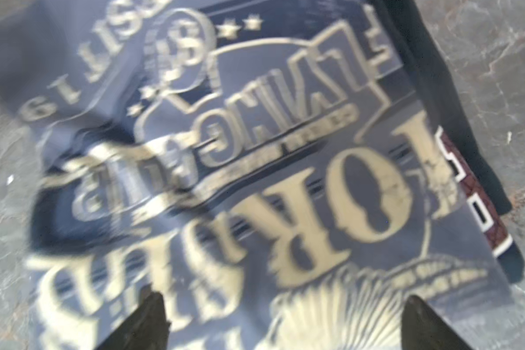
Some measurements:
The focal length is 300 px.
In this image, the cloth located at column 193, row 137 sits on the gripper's left.
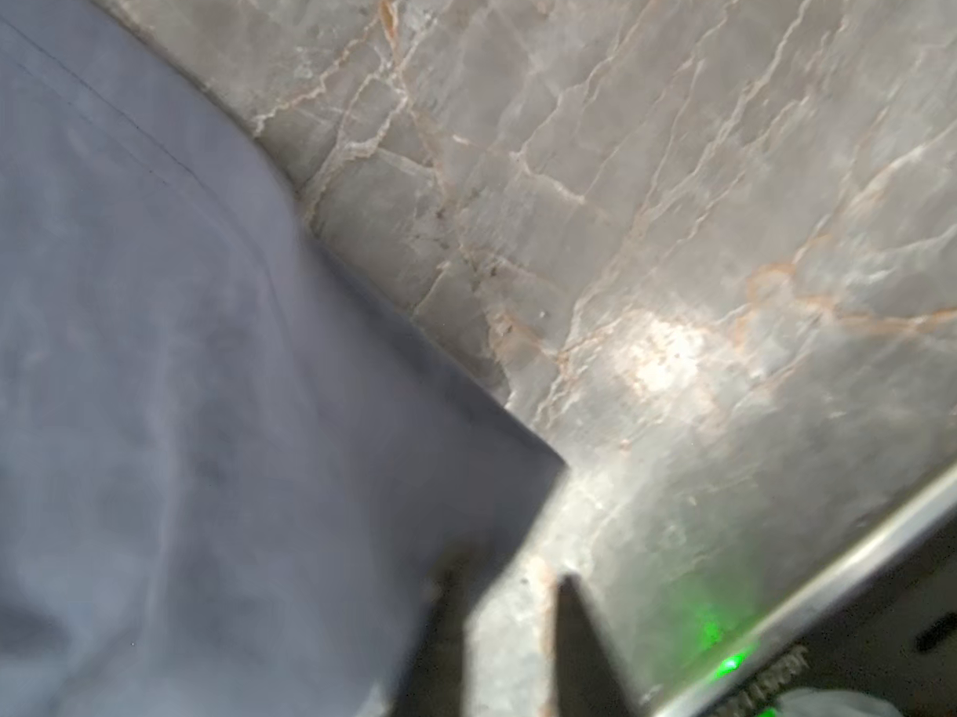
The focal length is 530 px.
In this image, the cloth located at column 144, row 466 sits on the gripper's left.
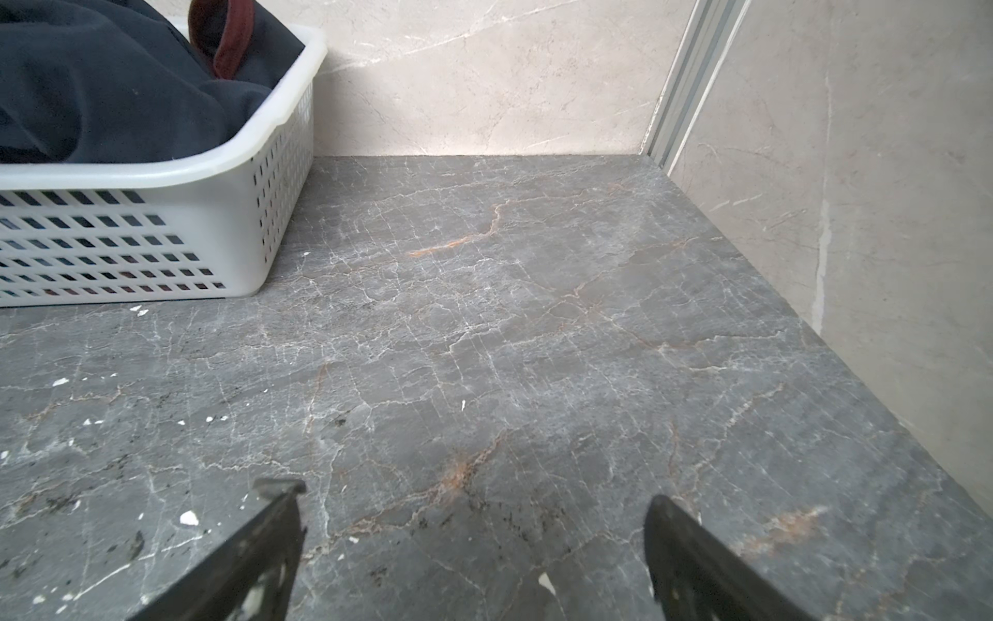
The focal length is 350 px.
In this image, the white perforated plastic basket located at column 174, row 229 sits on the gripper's left.
